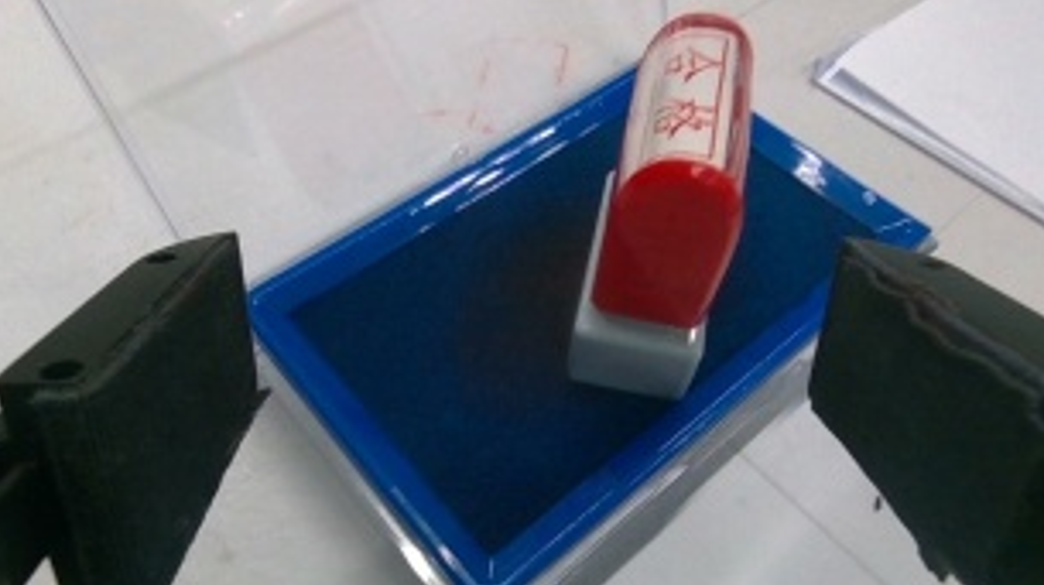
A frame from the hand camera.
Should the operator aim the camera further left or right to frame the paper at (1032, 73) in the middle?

Right

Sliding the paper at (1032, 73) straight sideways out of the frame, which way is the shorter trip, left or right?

Right

